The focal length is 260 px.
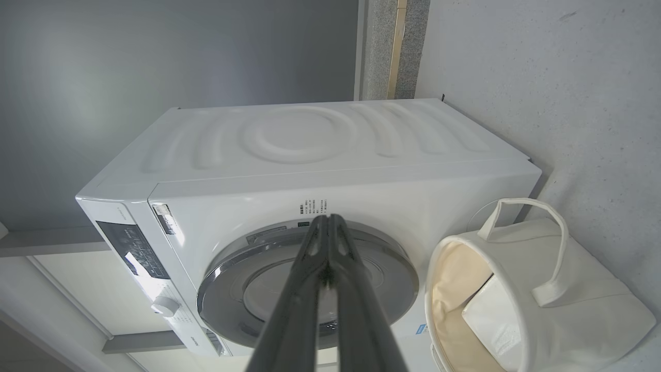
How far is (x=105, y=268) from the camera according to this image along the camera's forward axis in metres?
1.201

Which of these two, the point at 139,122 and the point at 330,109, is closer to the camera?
the point at 330,109

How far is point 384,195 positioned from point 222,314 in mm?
433

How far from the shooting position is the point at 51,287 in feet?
3.982

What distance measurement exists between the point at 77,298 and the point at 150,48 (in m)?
1.326

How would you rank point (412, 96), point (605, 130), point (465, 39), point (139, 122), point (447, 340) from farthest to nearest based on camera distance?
1. point (139, 122)
2. point (412, 96)
3. point (465, 39)
4. point (447, 340)
5. point (605, 130)

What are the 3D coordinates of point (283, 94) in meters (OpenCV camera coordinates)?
(-0.226, -0.455, 1.268)

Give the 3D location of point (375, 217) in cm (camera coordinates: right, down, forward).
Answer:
(8.7, 6.0, 47.6)

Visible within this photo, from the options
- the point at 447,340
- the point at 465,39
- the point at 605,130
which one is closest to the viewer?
the point at 605,130

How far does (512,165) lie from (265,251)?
1.608 ft

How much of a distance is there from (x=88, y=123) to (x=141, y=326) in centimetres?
115.6

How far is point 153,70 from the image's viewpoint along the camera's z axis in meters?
1.117

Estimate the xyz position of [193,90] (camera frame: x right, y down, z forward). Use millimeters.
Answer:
(-643, -451, 1190)

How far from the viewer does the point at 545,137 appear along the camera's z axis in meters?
0.494

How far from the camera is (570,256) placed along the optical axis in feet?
1.262

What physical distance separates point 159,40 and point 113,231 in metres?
1.012

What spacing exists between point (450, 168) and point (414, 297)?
0.313 m

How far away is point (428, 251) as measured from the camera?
22.02 inches

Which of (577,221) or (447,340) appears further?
(447,340)

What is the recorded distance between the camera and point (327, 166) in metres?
0.478

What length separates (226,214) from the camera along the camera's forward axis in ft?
1.418

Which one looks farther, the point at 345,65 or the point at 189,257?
the point at 345,65

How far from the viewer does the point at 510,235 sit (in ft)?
1.399
